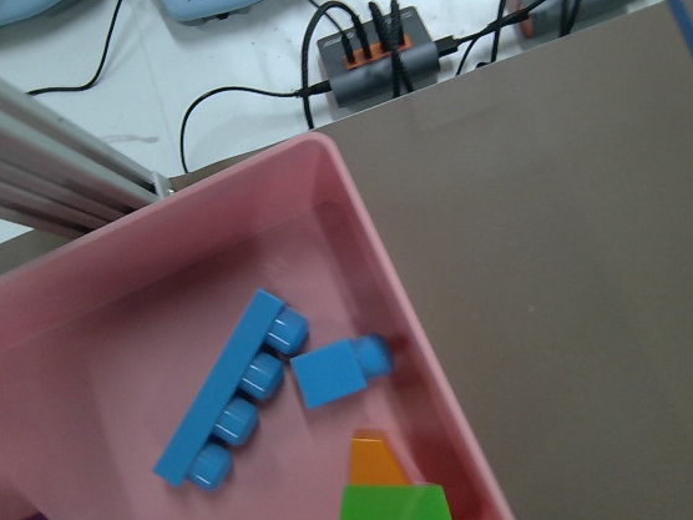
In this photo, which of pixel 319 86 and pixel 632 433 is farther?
pixel 319 86

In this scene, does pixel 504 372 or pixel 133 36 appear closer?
pixel 504 372

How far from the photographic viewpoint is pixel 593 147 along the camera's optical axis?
0.38 metres

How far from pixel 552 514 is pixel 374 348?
149 millimetres

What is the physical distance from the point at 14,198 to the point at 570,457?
1.138 feet

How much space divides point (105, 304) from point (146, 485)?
12.4 cm

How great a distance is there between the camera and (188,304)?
39.5 cm

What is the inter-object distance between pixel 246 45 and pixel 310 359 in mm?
328

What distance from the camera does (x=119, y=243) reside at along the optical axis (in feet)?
1.04

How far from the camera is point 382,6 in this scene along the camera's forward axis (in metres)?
0.52

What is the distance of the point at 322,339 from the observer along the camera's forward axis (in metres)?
0.38

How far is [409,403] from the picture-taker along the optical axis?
36.8 cm

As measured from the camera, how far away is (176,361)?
390 millimetres

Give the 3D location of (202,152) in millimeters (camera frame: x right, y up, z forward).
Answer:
(-131, 98, 523)

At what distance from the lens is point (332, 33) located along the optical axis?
520 millimetres

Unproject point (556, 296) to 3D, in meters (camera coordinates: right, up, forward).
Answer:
(0.135, -0.023, 0.370)

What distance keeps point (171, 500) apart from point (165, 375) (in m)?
0.08

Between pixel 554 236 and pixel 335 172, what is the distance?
16.0cm

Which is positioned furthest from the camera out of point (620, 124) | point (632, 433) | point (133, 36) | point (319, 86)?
point (133, 36)

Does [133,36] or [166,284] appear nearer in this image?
[166,284]

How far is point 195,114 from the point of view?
1.736 ft

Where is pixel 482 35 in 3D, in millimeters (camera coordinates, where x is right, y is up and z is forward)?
(115, 189, 482)

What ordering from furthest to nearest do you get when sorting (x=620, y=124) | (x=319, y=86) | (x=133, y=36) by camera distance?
(x=133, y=36)
(x=319, y=86)
(x=620, y=124)
